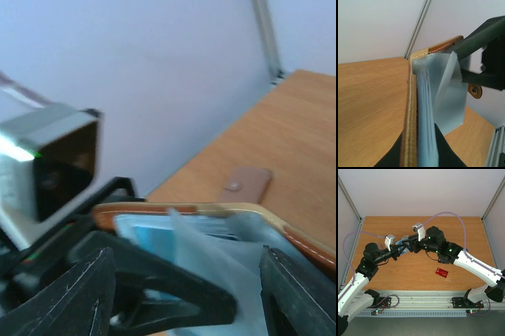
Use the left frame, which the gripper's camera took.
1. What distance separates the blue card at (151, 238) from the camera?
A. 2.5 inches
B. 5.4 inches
B
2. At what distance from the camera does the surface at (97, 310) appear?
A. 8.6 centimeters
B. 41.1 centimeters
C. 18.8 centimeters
A
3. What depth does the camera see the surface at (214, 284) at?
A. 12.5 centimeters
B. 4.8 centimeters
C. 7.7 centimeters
A
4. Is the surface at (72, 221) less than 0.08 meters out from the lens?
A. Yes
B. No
B
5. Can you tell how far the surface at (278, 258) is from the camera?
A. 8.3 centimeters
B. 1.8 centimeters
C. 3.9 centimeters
A
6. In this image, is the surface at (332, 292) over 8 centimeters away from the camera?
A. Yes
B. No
B
